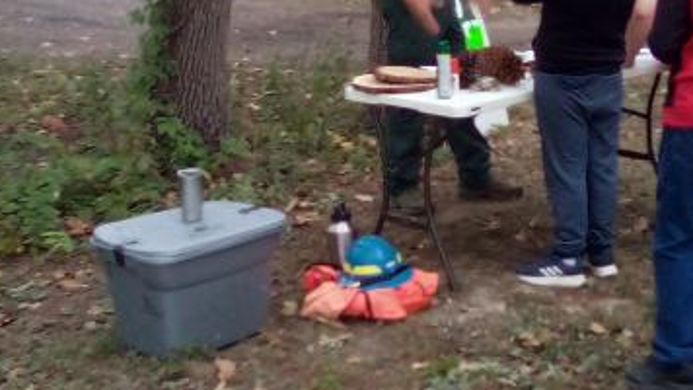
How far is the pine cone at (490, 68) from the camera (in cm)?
589.1
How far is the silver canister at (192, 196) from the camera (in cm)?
501.6
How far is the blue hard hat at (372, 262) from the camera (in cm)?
565.6
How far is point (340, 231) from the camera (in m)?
5.750
